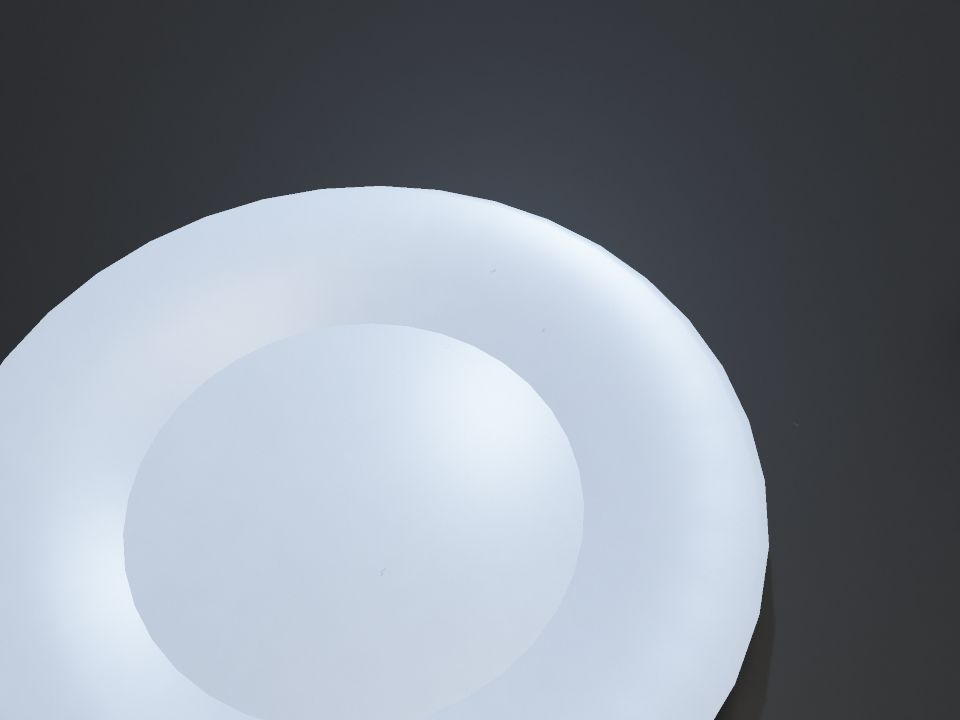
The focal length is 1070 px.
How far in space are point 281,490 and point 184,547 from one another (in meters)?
0.032

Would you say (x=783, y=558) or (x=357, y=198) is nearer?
(x=783, y=558)

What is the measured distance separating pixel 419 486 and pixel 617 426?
6.2 centimetres

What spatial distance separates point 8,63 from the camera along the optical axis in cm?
44.5

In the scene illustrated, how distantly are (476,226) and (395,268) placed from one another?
0.102 feet

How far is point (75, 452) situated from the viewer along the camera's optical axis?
0.319 metres

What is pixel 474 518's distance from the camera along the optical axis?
31.2 centimetres

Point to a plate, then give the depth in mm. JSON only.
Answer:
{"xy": [373, 478], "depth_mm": 320}

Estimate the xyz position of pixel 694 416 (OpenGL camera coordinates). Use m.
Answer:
(0.064, -0.017, -0.319)

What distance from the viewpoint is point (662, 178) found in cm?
40.2

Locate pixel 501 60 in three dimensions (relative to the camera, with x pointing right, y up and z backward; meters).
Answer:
(0.009, 0.124, -0.445)

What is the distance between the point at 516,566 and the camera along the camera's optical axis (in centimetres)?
30.3

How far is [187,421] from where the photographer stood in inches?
13.11

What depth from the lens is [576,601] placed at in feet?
0.968

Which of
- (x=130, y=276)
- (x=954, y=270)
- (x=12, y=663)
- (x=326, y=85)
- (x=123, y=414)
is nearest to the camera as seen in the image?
(x=12, y=663)

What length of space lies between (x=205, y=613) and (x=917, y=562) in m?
0.201

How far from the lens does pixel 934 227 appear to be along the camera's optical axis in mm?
386

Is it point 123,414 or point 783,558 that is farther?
point 123,414
